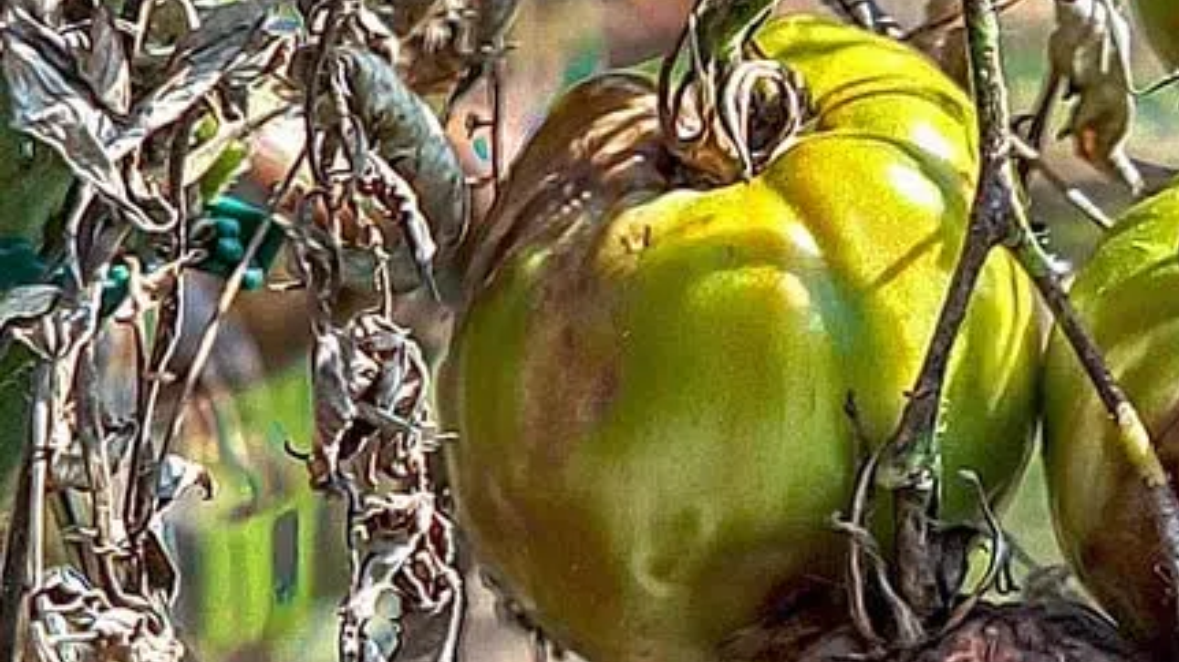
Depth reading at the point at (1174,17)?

Approx. 59.2 cm.

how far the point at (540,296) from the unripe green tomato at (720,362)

Approx. 2.3 cm.

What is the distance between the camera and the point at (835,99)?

Approx. 54.5 cm.

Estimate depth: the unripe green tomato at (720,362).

Approx. 52.3 cm.

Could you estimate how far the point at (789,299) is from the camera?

Approx. 52.5 cm.

